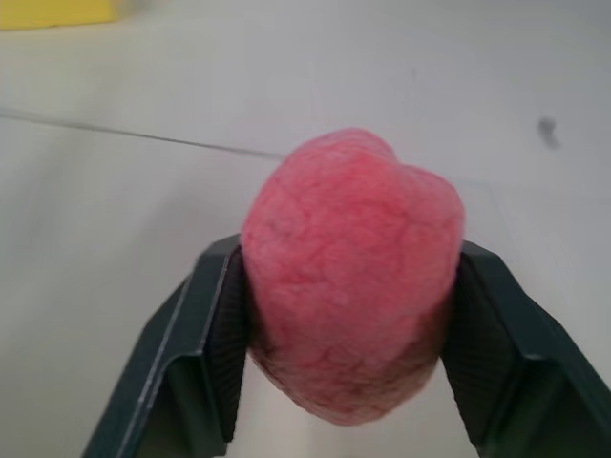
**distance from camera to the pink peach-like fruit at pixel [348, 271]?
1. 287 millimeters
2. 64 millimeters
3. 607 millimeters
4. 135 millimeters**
2

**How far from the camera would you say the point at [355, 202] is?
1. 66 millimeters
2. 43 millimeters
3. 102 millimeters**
1

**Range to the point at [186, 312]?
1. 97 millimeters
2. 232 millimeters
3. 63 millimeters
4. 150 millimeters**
3

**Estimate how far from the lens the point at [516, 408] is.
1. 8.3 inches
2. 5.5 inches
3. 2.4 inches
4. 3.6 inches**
3

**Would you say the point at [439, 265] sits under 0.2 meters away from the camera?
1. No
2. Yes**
2

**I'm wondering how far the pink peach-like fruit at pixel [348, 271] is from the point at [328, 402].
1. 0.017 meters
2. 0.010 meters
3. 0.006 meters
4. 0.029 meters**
4

